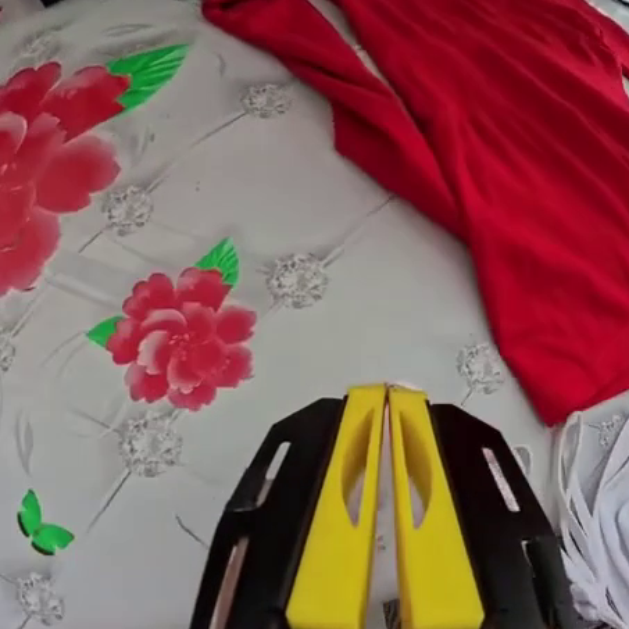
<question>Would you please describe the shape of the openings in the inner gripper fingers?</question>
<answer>The openings are elongated, curved slots that taper to a point.</answer>
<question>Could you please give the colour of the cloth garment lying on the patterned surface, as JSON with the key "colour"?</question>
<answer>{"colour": "red"}</answer>
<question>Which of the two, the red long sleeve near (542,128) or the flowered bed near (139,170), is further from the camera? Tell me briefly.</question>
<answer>The red long sleeve, by depth.</answer>
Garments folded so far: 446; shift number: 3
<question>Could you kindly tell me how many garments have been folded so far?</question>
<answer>446 garments</answer>
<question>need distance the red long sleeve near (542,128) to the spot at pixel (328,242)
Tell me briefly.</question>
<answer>Close to 21.6 cm.</answer>
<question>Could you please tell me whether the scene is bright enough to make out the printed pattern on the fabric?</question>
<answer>Yes, bright enough</answer>
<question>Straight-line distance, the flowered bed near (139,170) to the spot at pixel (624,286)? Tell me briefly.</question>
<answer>Around 36.6 cm, point to point.</answer>
